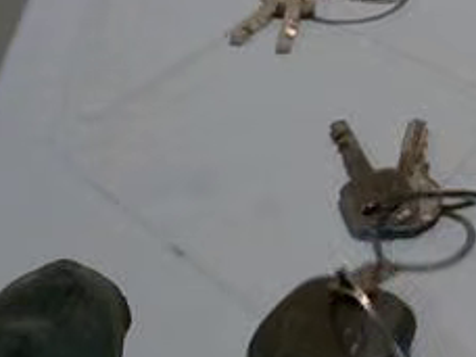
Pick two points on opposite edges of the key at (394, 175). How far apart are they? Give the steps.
Physical size ≈ 2.3 cm
Opposite edges: (346, 182), (427, 172)
Apparent size = √((427 - 346)² + (182 - 172)²) = 82 px
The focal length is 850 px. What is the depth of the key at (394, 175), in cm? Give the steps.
Depth = focal length × physical size / apparent size = 850 × 2.3 / 82 = 23.8 cm
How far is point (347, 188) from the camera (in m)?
0.236
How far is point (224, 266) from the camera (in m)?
0.219
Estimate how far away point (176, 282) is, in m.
0.216
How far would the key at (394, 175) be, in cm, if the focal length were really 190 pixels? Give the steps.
Depth = focal length × physical size / apparent size = 190 × 2.3 / 82 = 5.3 cm
